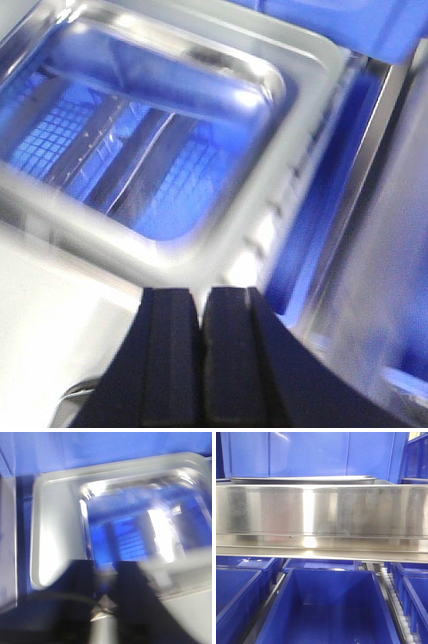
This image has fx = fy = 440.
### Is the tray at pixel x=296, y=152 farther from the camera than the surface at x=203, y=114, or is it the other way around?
the surface at x=203, y=114

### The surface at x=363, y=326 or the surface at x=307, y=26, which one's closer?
the surface at x=363, y=326

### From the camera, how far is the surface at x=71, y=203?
30.6 cm

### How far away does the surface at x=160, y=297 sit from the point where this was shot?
10.9 cm

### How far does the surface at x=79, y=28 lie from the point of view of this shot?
37.5 cm

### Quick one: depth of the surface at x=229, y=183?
34.0 cm

